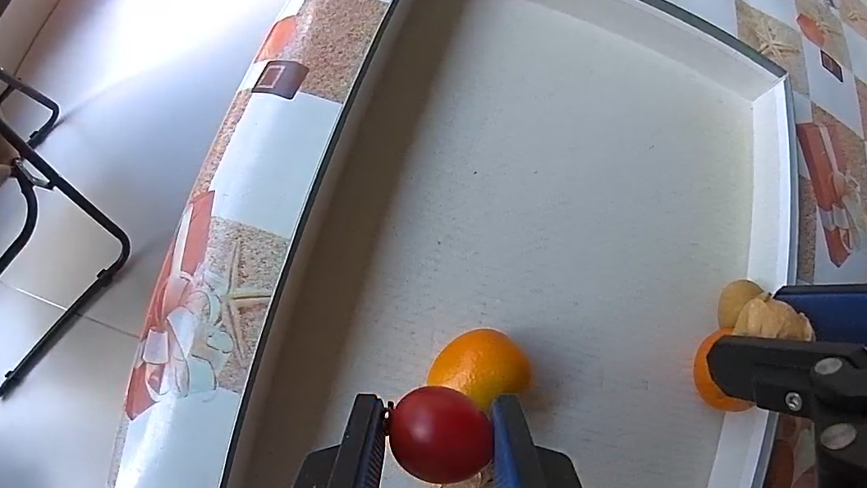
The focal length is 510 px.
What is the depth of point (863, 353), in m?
0.08
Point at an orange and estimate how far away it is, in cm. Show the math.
Location: (480, 363)
Edge pixels: (443, 348), (526, 387)
Apparent size = √((526 - 443)² + (387 - 348)²) = 92 px
Actual size ≈ 3.3 cm
Distance = focal length · actual size / apparent size = 510 · 3.3 / 92 = 18.3 cm
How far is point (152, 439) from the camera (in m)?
0.18
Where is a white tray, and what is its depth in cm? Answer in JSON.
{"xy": [558, 159], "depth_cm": 22.0}
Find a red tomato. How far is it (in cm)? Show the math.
Location: (439, 437)
Edge pixels: (440, 387), (440, 483)
Apparent size = 483 - 387 = 96 px
Actual size ≈ 2.2 cm
Distance = focal length · actual size / apparent size = 510 · 2.2 / 96 = 11.7 cm
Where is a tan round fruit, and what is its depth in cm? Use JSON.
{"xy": [736, 292], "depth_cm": 20.1}
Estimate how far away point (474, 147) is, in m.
0.22
